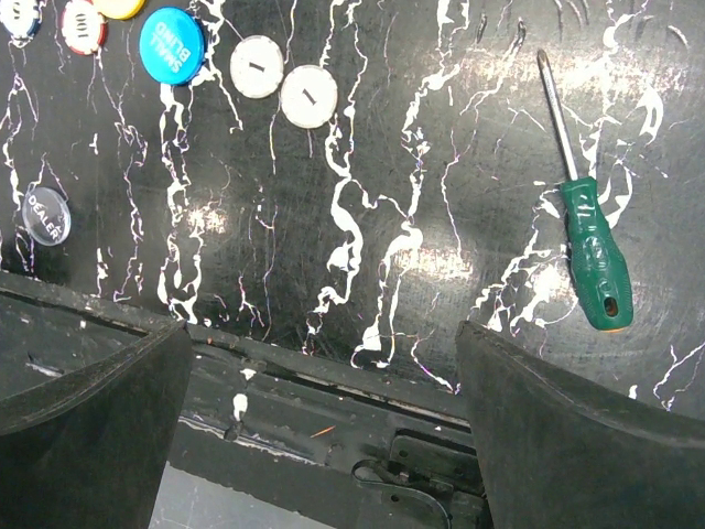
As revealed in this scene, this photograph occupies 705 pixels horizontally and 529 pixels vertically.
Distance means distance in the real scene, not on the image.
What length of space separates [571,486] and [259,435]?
34.7cm

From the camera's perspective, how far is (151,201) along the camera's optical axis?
1.210 ft

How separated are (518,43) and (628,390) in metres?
0.217

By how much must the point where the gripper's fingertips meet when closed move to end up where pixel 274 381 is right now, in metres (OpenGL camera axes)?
(-0.052, -0.073, -0.227)

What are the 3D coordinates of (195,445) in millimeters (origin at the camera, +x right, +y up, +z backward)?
(-138, -159, -410)

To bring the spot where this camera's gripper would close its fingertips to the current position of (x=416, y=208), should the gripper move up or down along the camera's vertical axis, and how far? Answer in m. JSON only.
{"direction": "up", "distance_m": 0.056}

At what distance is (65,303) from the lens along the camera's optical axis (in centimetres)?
42.5

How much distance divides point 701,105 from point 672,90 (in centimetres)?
1.6

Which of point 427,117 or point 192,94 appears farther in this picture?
point 192,94

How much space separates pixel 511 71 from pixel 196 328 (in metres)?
0.293

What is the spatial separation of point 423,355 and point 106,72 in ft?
1.043

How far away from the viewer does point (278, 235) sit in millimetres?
344

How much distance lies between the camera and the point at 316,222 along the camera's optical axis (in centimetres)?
33.3

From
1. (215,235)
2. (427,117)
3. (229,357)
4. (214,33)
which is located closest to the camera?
(427,117)

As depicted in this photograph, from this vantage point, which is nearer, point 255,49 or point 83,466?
point 83,466

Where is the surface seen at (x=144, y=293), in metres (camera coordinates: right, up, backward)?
(-0.174, -0.024, -0.391)

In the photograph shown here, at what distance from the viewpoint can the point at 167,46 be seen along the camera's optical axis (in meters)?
0.327

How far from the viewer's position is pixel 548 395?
0.291 ft

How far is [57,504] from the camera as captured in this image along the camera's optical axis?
0.073 metres

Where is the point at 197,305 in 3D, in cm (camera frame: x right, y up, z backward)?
(-12.5, -3.3, -37.8)

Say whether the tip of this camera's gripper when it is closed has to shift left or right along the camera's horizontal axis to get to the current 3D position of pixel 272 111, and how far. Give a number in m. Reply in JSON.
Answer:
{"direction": "left", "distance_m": 0.045}

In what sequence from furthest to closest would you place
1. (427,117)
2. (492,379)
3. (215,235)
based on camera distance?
1. (215,235)
2. (427,117)
3. (492,379)

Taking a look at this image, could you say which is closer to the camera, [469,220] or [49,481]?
[49,481]

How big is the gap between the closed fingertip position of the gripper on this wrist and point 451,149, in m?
0.188

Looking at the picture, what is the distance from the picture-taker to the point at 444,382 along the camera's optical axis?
33.2 centimetres

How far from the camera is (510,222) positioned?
297 mm

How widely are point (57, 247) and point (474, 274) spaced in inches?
13.93
